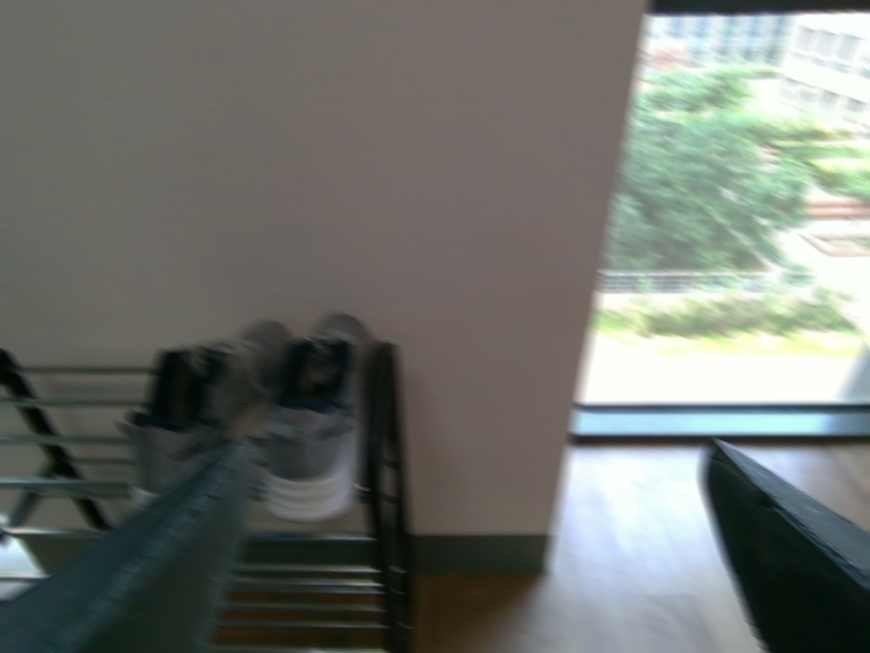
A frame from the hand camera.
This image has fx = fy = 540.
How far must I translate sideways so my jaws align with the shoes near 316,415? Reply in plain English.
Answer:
10.7 centimetres to the left, roughly.
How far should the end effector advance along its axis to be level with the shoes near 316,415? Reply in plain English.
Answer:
27.4 centimetres or so.
